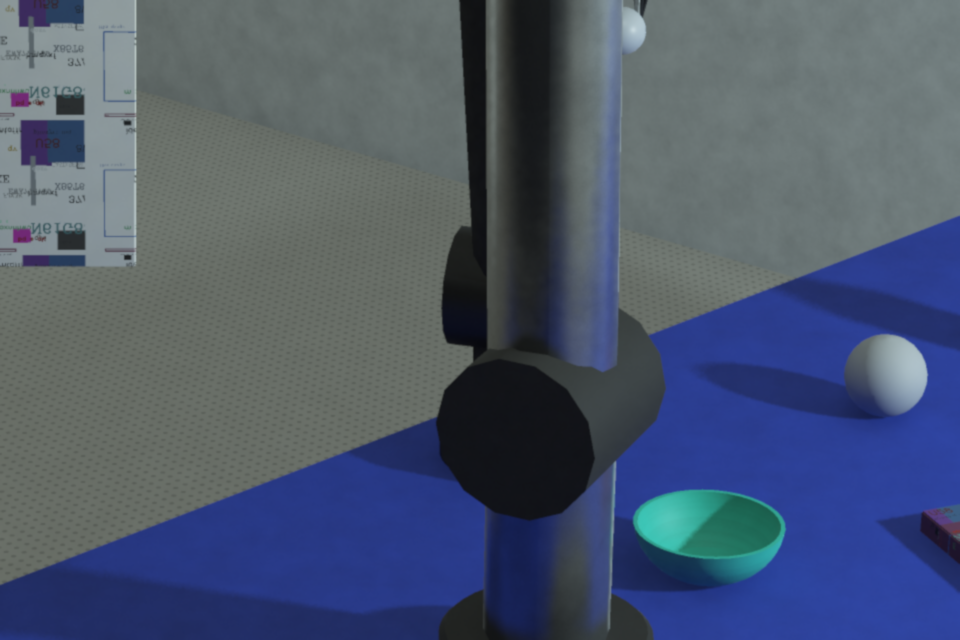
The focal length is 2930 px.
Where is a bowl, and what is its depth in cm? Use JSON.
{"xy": [708, 535], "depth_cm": 208.9}
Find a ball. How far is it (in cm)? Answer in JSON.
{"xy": [885, 375], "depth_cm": 226.5}
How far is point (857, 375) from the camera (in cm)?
227.6
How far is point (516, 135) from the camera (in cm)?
174.2
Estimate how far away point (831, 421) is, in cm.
229.3
